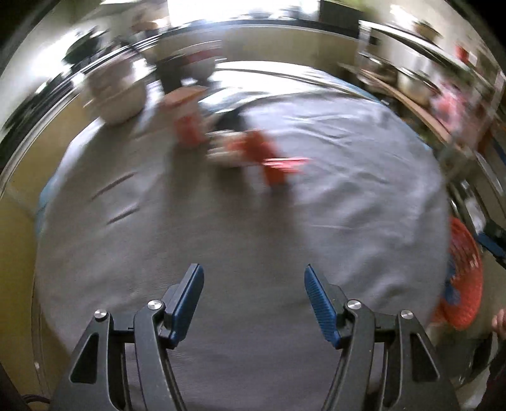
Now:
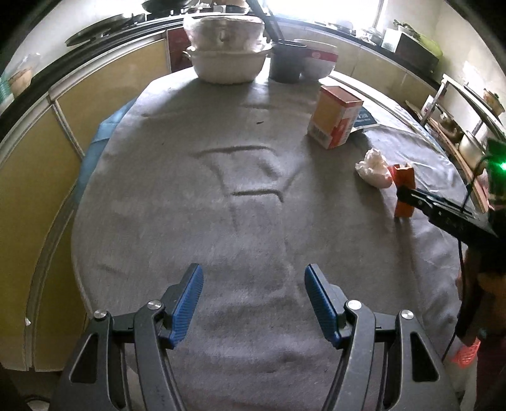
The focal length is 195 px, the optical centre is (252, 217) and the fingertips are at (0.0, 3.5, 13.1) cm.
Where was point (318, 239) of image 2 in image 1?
[167, 241]
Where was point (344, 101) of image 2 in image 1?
[173, 102]
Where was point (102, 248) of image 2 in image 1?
[51, 286]
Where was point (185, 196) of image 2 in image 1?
[84, 235]
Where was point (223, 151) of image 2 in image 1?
[106, 190]
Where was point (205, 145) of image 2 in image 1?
[96, 190]
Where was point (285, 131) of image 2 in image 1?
[156, 150]
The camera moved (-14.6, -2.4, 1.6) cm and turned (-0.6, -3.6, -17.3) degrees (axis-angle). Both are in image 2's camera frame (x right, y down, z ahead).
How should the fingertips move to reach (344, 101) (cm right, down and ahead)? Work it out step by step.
Match in image 1: (173, 102)
Lens distortion: too large to triangulate
Depth by eye ≈ 18.0 cm
Right of the camera ≈ 10.8 cm
Down from the camera ≈ -13.6 cm
Offset = (right, down, depth) - fingertips = (10.8, -13.6, 18.0) - (0.0, 3.5, 13.1) = (10.8, -17.1, 4.9) cm
Between the fingers? no
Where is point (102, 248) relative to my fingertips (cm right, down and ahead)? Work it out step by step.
Match in image 1: (51, 286)
Lens distortion: too large to triangulate
Depth by eye ≈ 15.1 cm
Right of the camera ≈ -15.0 cm
Down from the camera ≈ 3.2 cm
Offset = (right, down, depth) - fingertips = (-15.0, 3.2, 15.1) - (0.0, 3.5, 13.1) = (-15.0, -0.3, 2.0) cm
Between the fingers? no
